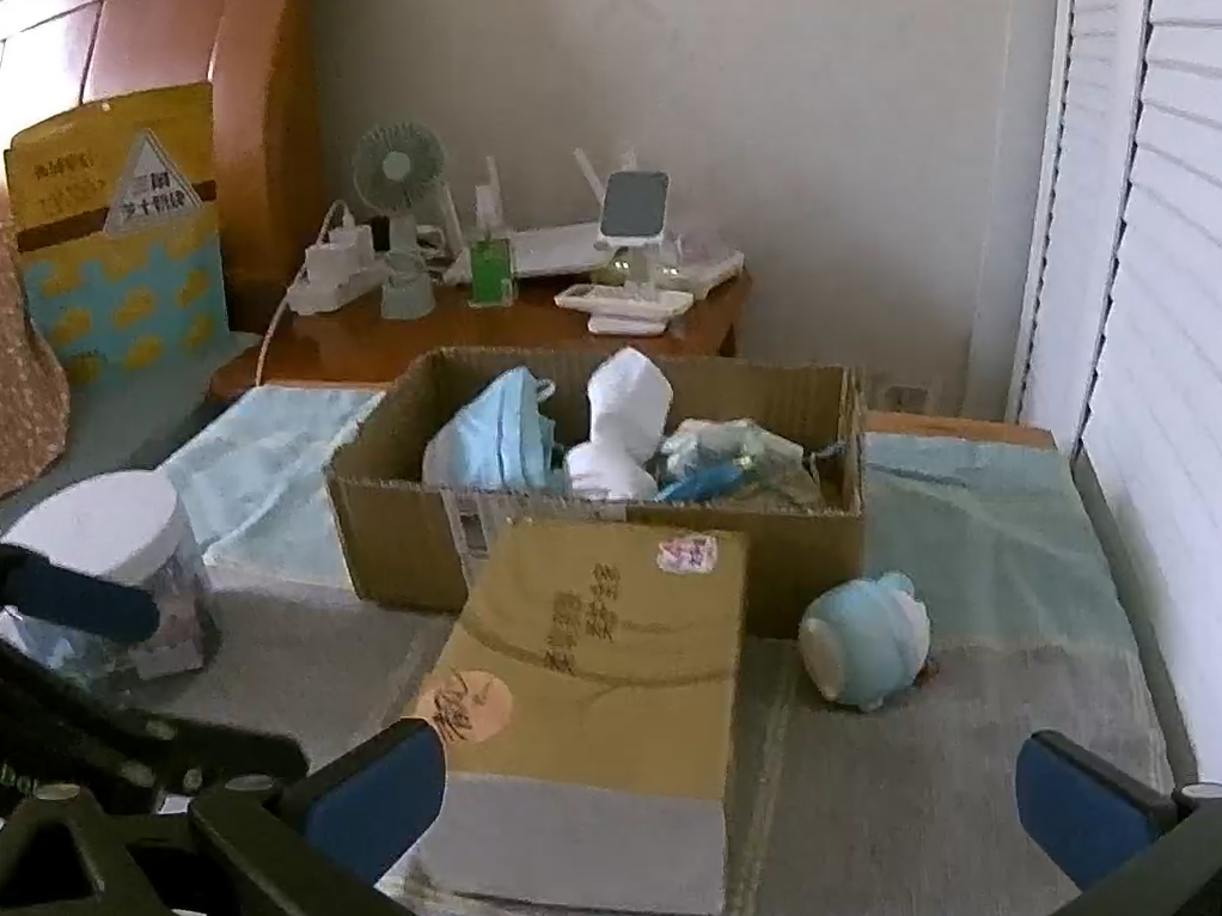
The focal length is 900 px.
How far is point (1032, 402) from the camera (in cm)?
94.9
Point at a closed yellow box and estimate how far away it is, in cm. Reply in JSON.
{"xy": [596, 651], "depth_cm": 27.1}
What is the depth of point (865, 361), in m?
1.097
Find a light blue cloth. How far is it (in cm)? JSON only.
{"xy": [495, 431], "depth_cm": 39.3}
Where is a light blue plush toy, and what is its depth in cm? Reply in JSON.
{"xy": [867, 641], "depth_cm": 31.5}
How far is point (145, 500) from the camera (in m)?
0.330
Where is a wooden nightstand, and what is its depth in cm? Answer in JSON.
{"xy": [524, 317], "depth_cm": 87.4}
